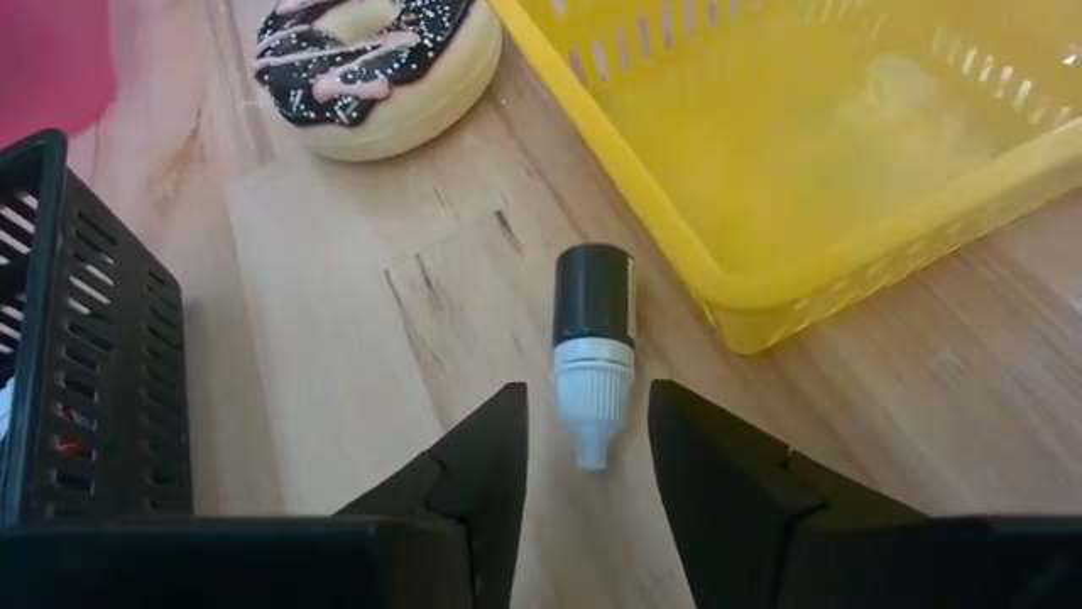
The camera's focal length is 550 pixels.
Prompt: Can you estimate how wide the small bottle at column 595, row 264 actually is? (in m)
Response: 0.017 m

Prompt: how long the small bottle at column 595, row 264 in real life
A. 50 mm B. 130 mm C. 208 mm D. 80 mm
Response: A.

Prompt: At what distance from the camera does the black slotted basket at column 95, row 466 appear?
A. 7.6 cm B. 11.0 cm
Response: B.

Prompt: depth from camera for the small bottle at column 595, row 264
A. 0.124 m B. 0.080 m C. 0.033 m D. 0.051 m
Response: A.

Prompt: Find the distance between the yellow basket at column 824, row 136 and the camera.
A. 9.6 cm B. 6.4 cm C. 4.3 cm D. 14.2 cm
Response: D.

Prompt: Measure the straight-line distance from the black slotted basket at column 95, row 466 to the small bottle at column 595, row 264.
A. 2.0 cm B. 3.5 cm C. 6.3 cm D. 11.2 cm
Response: D.

